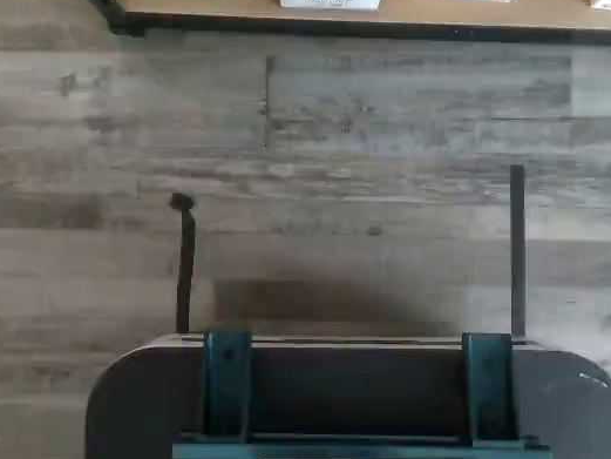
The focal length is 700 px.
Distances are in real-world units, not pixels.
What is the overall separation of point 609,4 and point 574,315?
409 millimetres

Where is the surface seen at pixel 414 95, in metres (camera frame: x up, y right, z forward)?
(0.186, 0.152, 0.991)

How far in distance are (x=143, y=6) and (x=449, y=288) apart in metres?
0.555

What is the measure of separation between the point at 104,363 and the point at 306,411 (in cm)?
43.4

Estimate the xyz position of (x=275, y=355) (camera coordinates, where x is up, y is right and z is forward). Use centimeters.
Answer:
(-11.9, -2.9, 66.5)

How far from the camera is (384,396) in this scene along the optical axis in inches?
26.03

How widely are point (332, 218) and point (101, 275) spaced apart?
334mm

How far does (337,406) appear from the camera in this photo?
662 millimetres

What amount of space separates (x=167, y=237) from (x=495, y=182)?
0.465 metres

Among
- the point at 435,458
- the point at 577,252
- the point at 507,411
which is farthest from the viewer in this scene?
the point at 577,252

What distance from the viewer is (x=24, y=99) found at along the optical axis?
1.004 m

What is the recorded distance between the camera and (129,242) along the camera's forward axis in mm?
995

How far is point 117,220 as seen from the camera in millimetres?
995

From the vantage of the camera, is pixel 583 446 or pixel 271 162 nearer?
pixel 583 446

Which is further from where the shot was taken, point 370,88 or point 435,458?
point 370,88

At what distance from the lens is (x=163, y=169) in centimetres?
99.5

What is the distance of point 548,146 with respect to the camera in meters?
0.987

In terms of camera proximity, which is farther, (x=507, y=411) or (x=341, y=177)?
(x=341, y=177)

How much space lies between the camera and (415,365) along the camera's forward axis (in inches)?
26.03

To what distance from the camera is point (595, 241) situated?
984 mm

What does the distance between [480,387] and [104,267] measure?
575mm

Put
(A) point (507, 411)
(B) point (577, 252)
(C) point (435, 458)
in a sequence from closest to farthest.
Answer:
(C) point (435, 458) → (A) point (507, 411) → (B) point (577, 252)

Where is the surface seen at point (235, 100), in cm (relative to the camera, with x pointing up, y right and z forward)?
(18.1, -9.9, 99.6)
